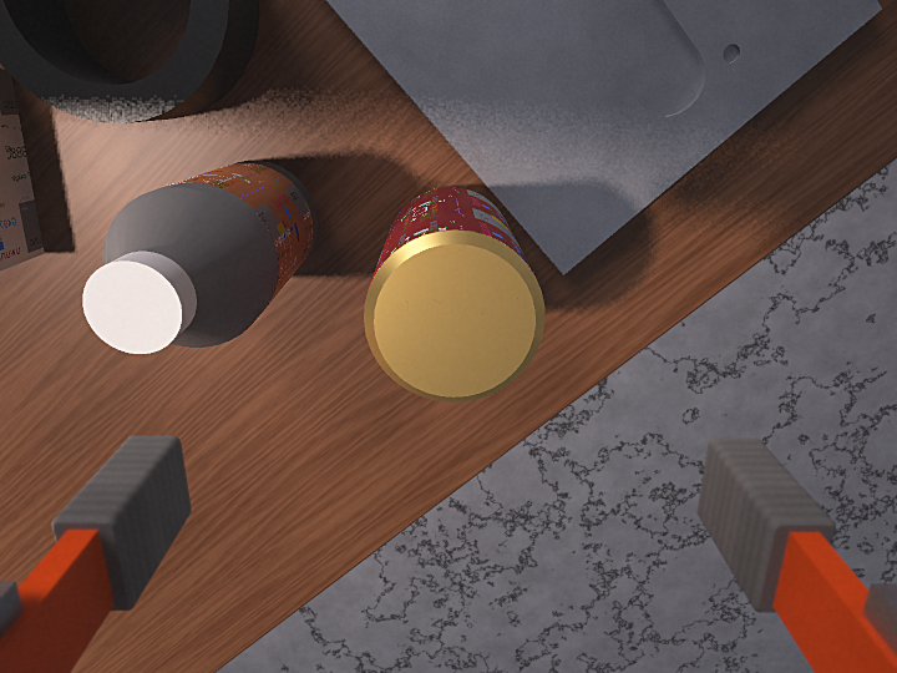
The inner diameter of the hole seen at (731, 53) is 0.8 centimetres.
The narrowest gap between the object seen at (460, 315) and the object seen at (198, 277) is 3.7 centimetres.
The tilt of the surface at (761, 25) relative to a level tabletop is 0°.
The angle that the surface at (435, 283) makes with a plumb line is 90°.
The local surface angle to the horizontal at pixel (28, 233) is 90°.
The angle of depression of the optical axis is 70°.
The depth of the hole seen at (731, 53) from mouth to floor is 0.3 centimetres.
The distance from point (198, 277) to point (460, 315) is 8.9 centimetres.
